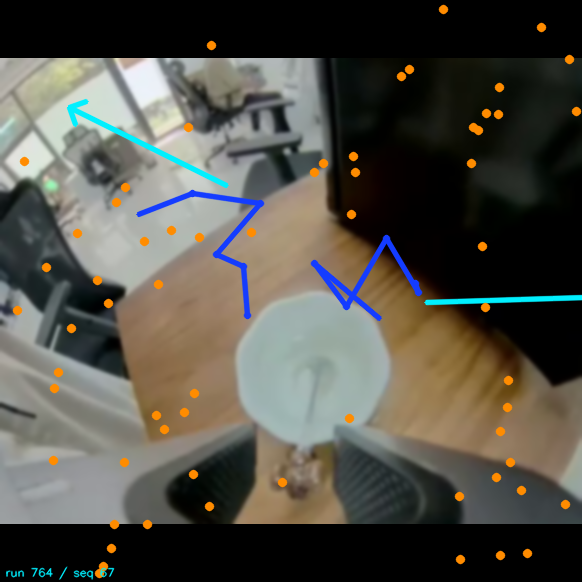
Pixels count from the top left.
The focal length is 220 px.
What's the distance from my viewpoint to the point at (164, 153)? 3.297 metres
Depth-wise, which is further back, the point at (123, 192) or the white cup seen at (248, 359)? The point at (123, 192)
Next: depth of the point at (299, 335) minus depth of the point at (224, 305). -0.119 metres
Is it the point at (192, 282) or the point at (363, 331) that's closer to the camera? The point at (363, 331)
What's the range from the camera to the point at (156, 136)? 3.827 metres
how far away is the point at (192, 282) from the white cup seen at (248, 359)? 0.219 metres
